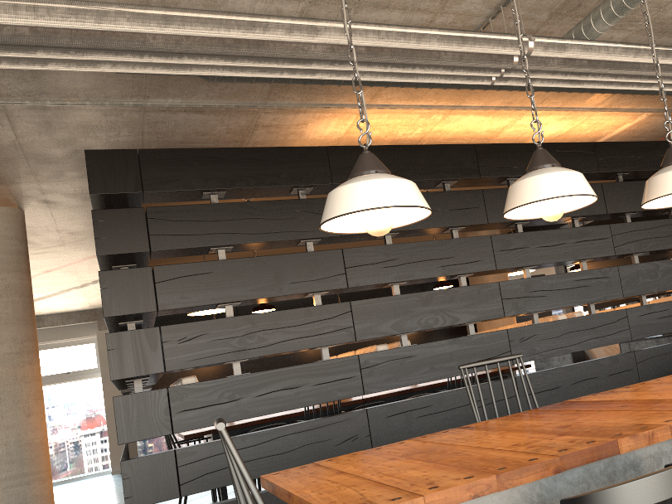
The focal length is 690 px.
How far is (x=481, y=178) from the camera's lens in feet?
18.4

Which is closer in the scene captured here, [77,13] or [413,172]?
[77,13]

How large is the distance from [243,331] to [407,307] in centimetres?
115

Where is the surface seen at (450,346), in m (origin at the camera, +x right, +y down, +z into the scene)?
(0.86, 0.72, 5.21)

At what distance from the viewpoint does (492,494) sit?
1649 mm

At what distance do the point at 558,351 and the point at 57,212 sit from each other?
505 centimetres

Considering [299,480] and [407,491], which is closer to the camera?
[407,491]

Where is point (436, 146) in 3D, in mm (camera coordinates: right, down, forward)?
(786, -844, 5514)

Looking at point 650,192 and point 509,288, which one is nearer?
point 650,192

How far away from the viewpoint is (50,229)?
27.1 ft

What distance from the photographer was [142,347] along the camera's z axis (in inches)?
187

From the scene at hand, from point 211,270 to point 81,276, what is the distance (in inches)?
269

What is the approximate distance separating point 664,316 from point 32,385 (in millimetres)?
5687

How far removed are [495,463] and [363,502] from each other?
1.19 feet

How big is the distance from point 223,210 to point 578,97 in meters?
3.10

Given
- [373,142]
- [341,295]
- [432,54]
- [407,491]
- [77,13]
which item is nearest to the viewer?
[407,491]

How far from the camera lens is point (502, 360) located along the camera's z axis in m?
3.35

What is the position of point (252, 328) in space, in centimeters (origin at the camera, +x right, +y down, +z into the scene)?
(-52, 51, 491)

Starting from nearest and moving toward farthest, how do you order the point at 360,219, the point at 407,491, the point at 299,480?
the point at 407,491
the point at 299,480
the point at 360,219

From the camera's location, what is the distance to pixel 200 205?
4.99 metres

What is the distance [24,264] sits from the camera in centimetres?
728

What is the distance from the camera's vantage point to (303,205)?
16.9 feet

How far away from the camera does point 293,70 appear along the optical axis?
3956 millimetres
